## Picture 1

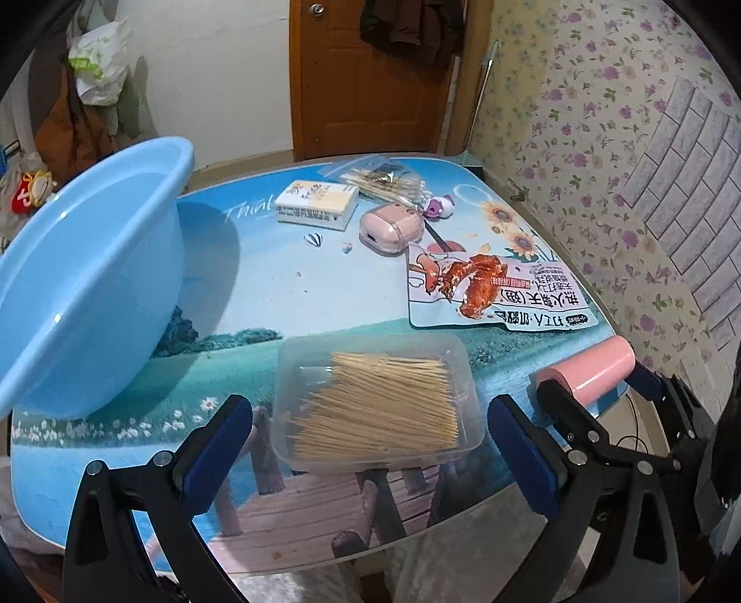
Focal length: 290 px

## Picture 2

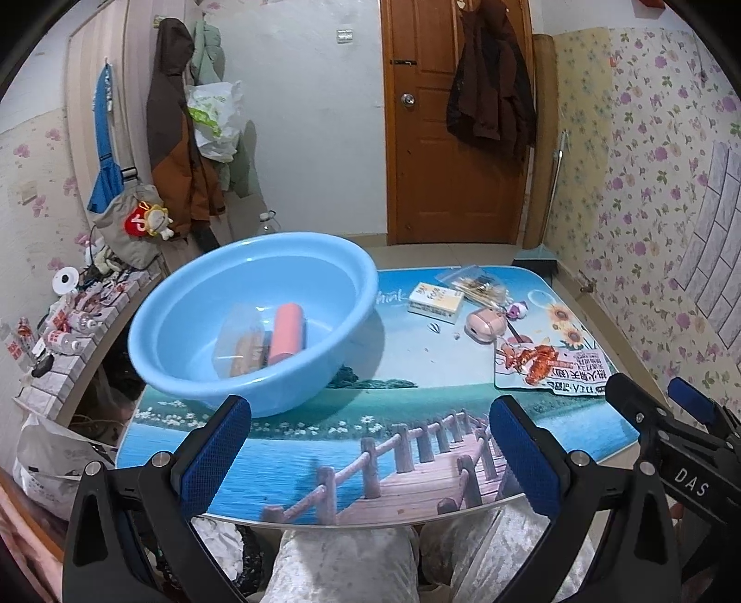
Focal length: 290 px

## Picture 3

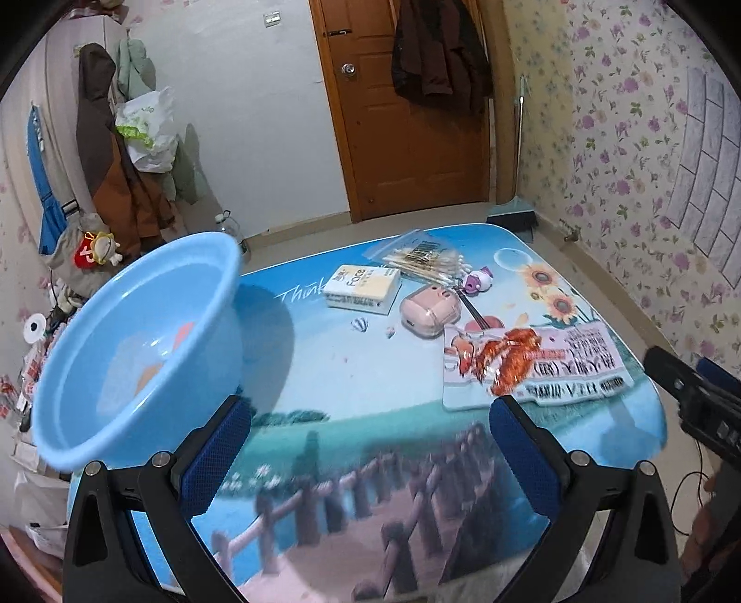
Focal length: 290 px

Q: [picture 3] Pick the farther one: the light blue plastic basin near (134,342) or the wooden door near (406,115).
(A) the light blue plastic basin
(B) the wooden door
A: B
